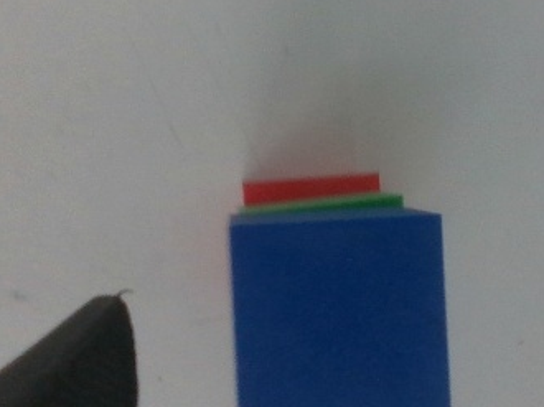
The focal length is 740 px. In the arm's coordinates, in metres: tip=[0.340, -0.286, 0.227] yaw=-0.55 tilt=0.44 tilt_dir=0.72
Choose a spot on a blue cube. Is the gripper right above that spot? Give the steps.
Blue cube: at (340, 323)
Going straight down, the gripper lands at: (328, 281)
Gap right in the picture ≈ 0.003 m
Gap up in the picture ≈ -0.010 m
Picture right, in the arm's axes = (cos(yaw), sin(yaw)) = (cos(-0.55), sin(-0.55)) = (0.853, -0.523)
Picture up, in the arm's axes = (-sin(yaw), cos(yaw)) = (0.523, 0.853)
Move = gap right × picture right + gap up × picture up = 0.003 × (0.853, -0.523) + (-0.010) × (0.523, 0.853) = (-0.003, -0.010) m
Target = tip + move = (0.340, -0.286) + (-0.003, -0.010) = (0.337, -0.296) m
Distance to move = √((-0.003)² + (-0.010)²) = 0.010 m
Lined up (within 0.02 m)? 0.010 < 0.02, so yes
